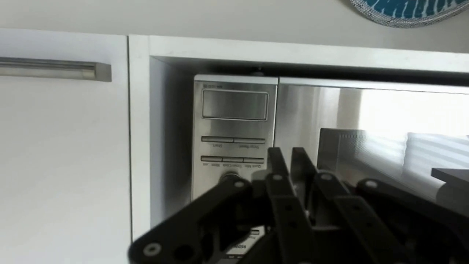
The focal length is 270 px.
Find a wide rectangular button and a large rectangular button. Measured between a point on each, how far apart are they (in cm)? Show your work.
Wide rectangular button: pixel (204, 158), depth ≈ 28.2 cm
Large rectangular button: pixel (227, 158), depth ≈ 28.3 cm
Gap across the image ≈ 2.4 cm
Depth gap = 28.3 - 28.2 = 0.1 cm
Straight-line distance = √(gap across the image² + depth gap²) = √(2.4² + 0.1²) = 2.4 cm
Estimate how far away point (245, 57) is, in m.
0.256
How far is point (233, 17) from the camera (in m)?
0.593
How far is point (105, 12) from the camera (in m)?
0.577
